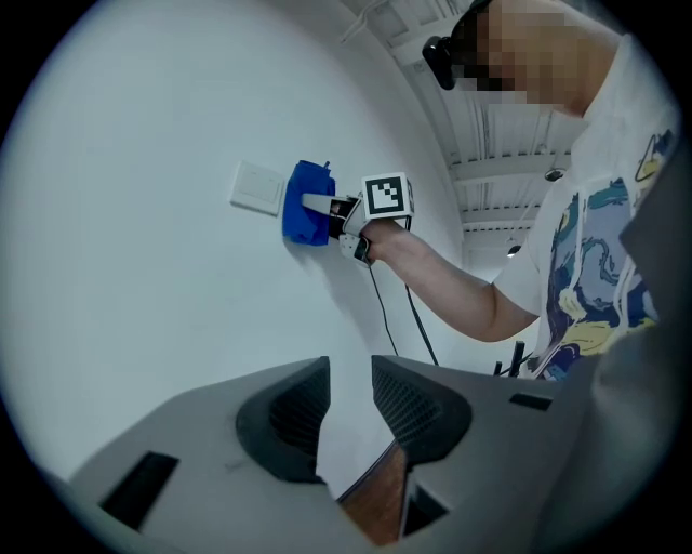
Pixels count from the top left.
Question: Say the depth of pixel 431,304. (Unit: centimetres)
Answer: 26.7 centimetres

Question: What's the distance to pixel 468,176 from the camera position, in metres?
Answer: 1.878 metres

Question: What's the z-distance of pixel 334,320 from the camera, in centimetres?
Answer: 38.8 centimetres

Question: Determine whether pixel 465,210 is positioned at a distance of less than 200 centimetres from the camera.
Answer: nope

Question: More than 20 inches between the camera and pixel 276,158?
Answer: nope

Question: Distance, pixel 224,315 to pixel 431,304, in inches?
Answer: 13.6 inches

